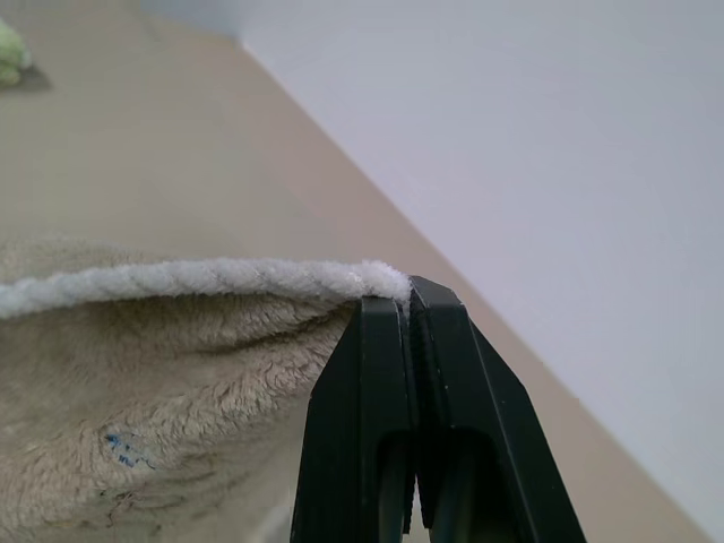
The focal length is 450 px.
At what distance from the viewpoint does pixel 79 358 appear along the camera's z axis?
105mm

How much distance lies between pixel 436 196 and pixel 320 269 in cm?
55.3

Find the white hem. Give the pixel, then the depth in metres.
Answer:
(204,277), 0.081 metres

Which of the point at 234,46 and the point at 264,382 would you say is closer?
the point at 264,382

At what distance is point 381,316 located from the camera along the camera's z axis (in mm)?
78

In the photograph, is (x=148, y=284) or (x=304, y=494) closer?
(x=304, y=494)

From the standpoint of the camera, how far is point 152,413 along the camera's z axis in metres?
0.10

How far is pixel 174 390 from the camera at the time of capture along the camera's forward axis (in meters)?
0.10

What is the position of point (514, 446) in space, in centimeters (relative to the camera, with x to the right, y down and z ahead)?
(2.1, 2.4, 6.0)

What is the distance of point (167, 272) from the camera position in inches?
3.20

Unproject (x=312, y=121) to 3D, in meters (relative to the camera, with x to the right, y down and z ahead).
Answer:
(-0.075, -0.243, 0.727)

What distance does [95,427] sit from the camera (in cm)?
10.4

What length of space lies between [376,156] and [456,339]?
61.7cm

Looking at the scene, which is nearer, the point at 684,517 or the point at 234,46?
the point at 684,517

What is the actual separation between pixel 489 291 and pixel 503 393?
544 millimetres

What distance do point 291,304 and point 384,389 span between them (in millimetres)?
30

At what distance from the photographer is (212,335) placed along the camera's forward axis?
9.3 centimetres

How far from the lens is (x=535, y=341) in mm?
564
